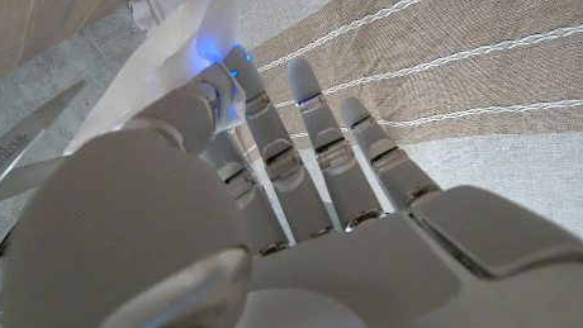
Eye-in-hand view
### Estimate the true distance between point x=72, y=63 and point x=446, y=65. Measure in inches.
37.3 inches.

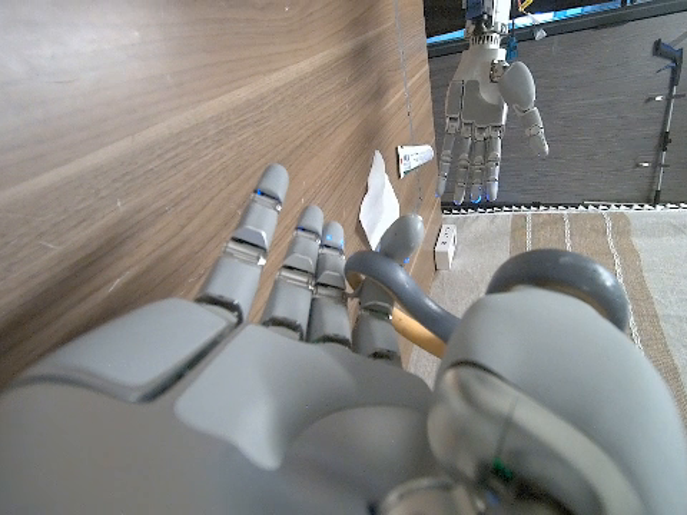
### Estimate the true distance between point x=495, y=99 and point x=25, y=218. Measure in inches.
19.2 inches.

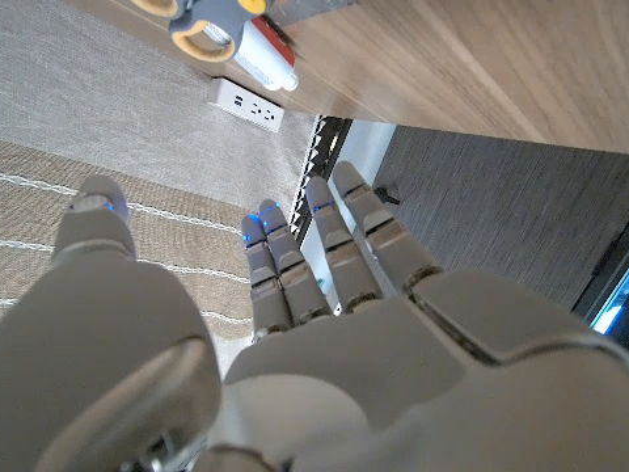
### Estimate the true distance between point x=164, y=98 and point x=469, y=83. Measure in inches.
19.9 inches.

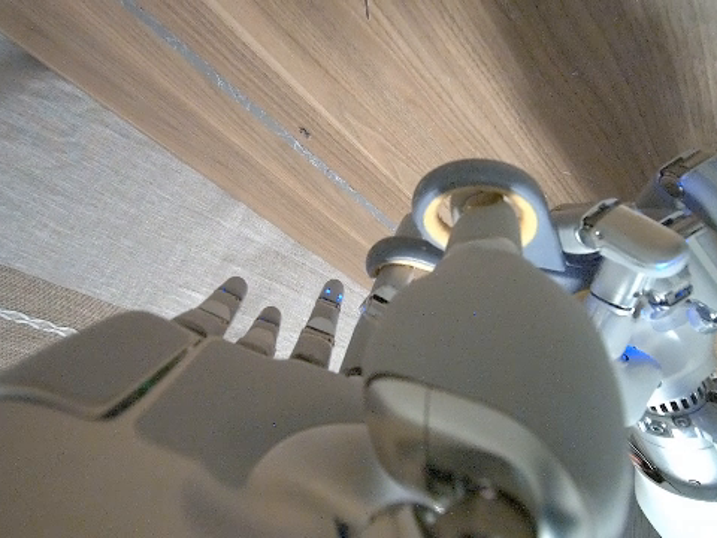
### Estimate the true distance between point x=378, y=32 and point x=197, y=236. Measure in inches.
18.0 inches.

